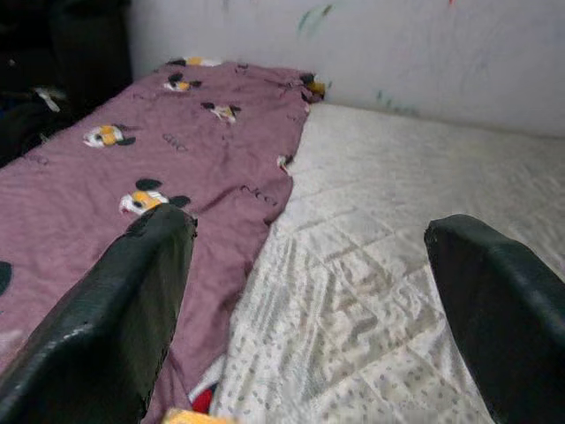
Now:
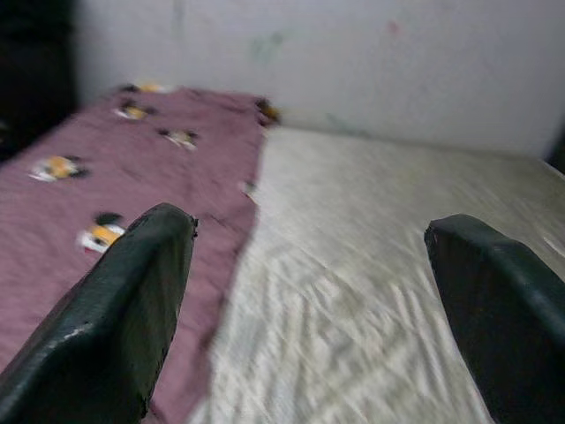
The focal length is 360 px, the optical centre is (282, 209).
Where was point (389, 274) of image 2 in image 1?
[422, 254]
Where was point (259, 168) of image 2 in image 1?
[298, 143]
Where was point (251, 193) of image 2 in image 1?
[287, 167]
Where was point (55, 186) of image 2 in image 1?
[103, 152]
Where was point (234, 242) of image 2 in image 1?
[265, 212]
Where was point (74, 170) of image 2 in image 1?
[121, 138]
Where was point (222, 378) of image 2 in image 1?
[239, 339]
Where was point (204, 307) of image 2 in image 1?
[228, 272]
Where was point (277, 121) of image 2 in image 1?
[321, 96]
